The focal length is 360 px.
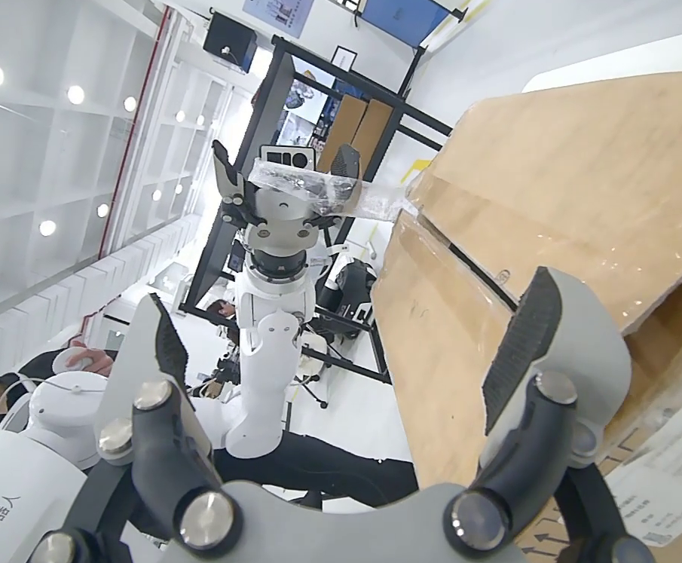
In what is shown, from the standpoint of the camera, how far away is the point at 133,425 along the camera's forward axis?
0.260 feet

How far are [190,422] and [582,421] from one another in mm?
85

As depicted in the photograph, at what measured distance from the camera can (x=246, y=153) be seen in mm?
910

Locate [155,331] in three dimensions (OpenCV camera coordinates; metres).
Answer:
(-0.050, 0.015, 0.102)

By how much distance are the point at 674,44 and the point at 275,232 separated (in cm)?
44.9

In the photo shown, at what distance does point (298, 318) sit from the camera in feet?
1.56

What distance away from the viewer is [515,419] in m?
0.07

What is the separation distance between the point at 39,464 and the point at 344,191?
1.421ft

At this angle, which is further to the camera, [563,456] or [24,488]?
[24,488]

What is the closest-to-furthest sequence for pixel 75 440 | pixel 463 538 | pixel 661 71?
pixel 463 538
pixel 661 71
pixel 75 440

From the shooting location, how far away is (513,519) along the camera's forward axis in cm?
6.1

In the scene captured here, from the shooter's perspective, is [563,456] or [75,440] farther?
[75,440]

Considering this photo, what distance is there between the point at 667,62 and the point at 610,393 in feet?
1.44

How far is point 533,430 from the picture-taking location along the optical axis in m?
0.07

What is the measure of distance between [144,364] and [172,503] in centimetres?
3.8

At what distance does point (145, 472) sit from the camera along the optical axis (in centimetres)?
7.3

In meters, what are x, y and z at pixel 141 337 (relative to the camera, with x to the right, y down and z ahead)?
(-0.054, 0.016, 0.102)

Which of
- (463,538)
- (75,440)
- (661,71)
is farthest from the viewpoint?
(75,440)

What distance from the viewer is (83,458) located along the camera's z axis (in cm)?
48.3

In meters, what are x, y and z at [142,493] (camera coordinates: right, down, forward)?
(-0.037, 0.041, 0.072)

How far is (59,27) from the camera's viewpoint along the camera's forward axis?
3357 millimetres

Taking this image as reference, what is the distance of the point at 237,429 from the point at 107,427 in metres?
0.52
